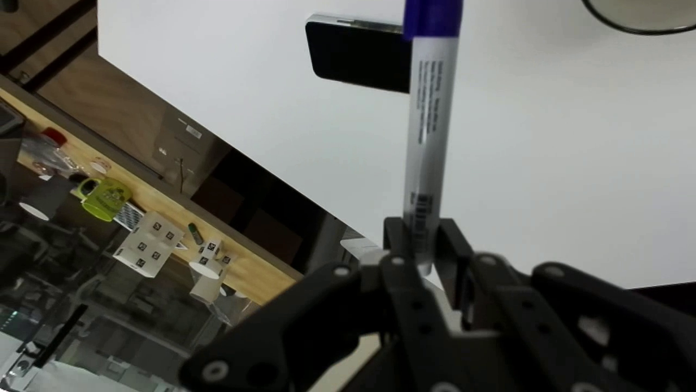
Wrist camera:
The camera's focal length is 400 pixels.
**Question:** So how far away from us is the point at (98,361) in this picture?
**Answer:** 382.7 centimetres.

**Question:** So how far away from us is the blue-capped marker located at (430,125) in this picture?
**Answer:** 13.7 centimetres.

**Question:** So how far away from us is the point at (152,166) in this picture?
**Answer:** 282.1 centimetres.

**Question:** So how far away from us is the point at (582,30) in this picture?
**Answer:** 32.7 centimetres.

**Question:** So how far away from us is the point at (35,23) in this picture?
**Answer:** 207.2 centimetres.

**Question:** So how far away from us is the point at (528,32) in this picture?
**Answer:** 34.4 centimetres.

